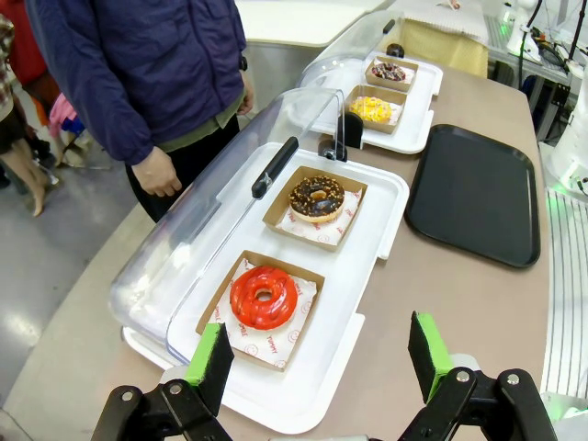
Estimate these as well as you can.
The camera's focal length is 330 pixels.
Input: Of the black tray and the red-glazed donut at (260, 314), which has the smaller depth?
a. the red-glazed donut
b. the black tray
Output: a.
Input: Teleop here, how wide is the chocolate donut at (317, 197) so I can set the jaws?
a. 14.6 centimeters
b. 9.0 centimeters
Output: b.
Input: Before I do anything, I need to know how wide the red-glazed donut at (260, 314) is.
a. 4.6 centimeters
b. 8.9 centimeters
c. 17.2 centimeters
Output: b.
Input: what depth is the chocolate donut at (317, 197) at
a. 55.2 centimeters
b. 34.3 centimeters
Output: a.
